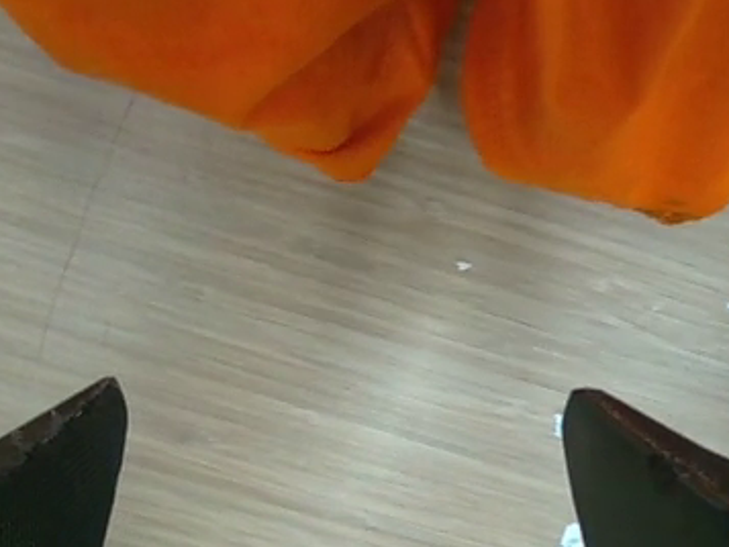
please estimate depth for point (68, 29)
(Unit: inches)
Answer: I'd say 5.9 in.
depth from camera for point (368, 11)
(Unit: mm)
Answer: It's 158 mm away.
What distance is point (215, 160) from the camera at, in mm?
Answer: I'd estimate 228 mm.
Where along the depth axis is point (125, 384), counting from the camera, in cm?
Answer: Looks like 24.3 cm.
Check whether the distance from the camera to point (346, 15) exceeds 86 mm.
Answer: Yes
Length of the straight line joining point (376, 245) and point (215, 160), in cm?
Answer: ~5.2 cm
